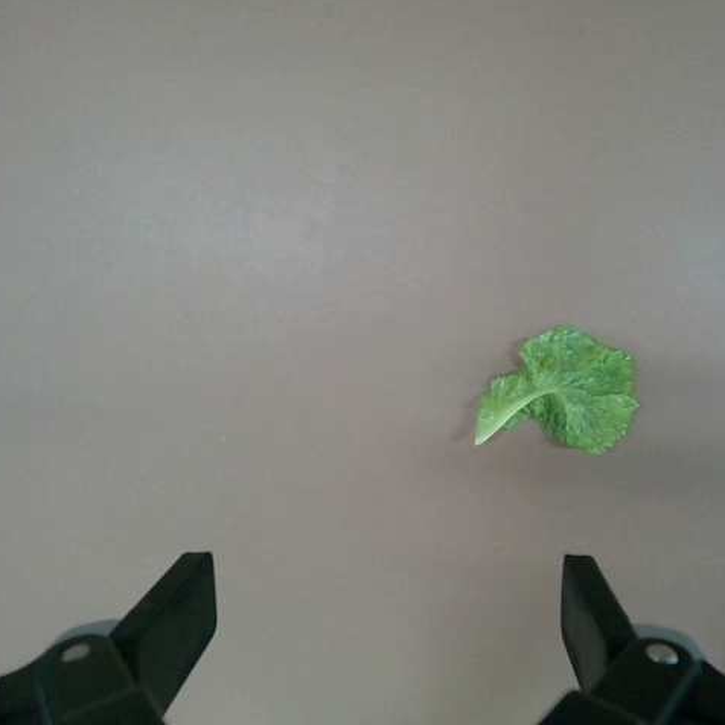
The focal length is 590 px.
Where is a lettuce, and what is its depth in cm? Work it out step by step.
Position in the image: (570, 386)
Edges: (489, 382), (633, 394)
Apparent size = sqrt((633 - 489)**2 + (394 - 382)**2) = 144 px
Physical size ~ 14.5 cm
Depth = focal length * physical size / apparent size = 590 * 14.5 / 144 = 59.4 cm
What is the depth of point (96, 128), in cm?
58.1
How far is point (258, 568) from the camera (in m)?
0.635
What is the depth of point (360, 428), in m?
0.613
